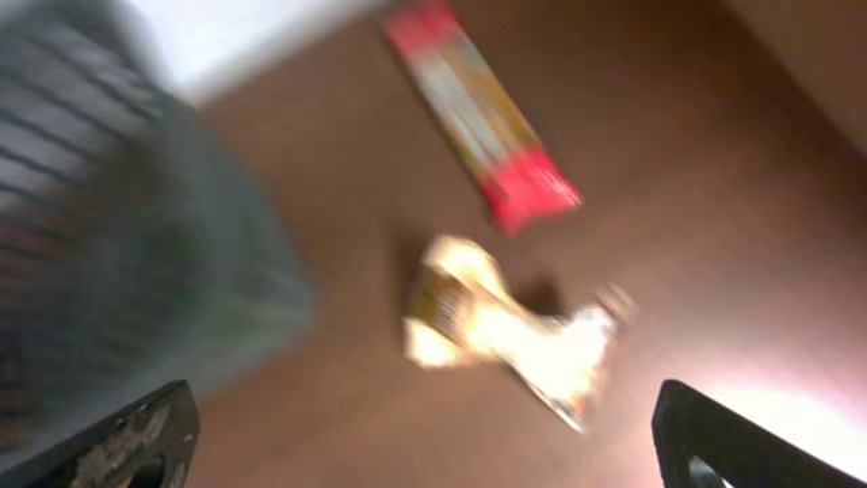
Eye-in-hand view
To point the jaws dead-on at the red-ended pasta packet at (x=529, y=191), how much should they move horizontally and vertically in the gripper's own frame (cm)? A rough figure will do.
right by 11 / down by 8
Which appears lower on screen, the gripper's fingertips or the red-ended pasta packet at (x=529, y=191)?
the gripper's fingertips
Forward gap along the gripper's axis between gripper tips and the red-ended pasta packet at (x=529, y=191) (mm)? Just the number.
396
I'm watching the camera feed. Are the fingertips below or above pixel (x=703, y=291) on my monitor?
below
